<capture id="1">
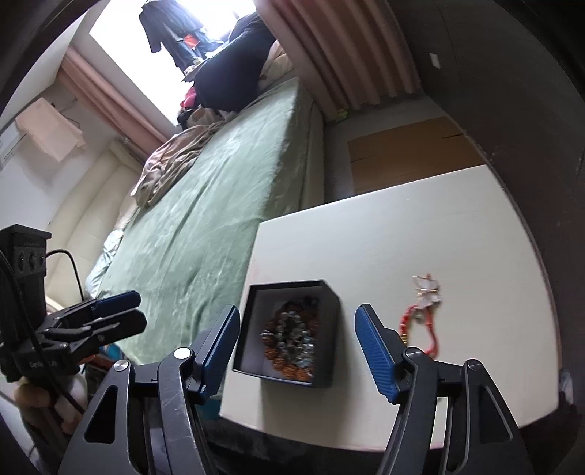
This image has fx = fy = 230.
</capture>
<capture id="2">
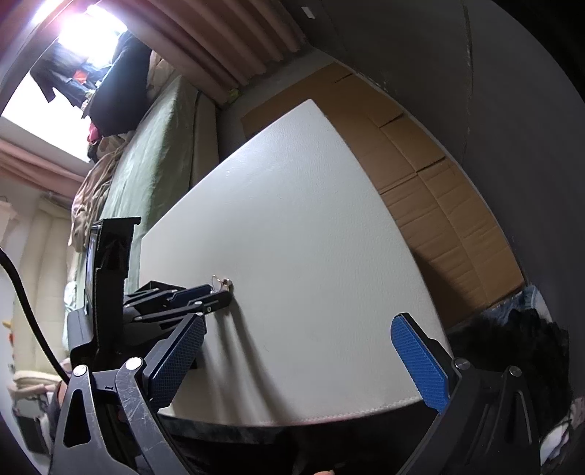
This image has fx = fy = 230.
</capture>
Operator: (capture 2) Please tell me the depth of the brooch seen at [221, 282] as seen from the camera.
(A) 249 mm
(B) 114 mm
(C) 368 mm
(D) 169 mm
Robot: A
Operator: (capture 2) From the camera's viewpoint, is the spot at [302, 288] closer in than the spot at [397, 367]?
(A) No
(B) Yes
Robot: A
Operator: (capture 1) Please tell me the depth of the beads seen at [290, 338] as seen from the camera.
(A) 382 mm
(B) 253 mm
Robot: B
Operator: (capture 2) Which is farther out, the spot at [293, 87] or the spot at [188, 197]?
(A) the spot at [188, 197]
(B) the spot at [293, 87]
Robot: B
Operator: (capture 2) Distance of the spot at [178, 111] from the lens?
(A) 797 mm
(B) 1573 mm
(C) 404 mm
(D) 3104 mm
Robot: A
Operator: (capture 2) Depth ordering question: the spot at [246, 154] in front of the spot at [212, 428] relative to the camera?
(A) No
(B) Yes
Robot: B
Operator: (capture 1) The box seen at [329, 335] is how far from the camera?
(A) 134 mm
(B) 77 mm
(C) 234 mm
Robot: C
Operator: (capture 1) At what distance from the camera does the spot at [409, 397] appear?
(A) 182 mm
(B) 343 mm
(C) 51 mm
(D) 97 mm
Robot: C
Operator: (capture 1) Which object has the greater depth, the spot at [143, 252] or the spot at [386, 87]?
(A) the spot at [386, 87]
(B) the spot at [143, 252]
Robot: A
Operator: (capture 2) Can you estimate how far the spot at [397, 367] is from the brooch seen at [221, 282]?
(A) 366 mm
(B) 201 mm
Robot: B
